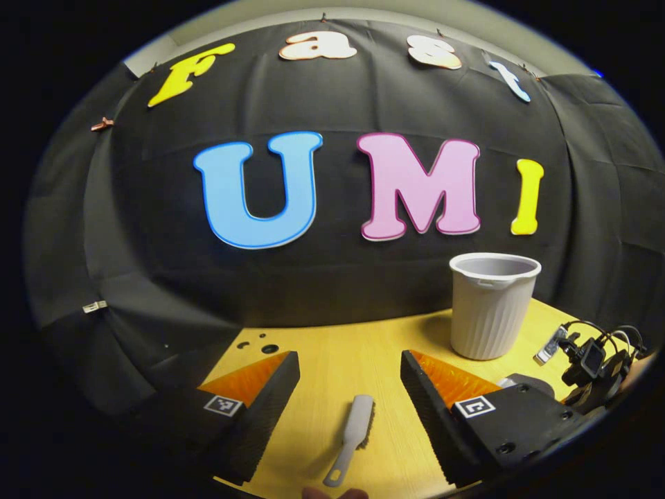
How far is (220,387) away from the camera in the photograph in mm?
79

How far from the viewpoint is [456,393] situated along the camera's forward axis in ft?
0.224

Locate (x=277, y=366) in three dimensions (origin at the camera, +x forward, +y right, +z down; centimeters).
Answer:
(11.1, -3.4, 7.7)

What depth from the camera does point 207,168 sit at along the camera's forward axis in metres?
0.333

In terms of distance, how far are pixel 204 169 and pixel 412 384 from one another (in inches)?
17.56

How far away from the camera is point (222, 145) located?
0.323 meters

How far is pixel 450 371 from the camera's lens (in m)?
0.090

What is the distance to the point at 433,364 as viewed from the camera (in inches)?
3.97

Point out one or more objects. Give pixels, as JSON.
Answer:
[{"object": "broom", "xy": [352, 433]}]

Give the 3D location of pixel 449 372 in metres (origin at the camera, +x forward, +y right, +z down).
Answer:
(0.089, 0.061, 0.075)

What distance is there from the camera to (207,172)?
1.103 ft

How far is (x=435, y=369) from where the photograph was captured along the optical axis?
0.096 m
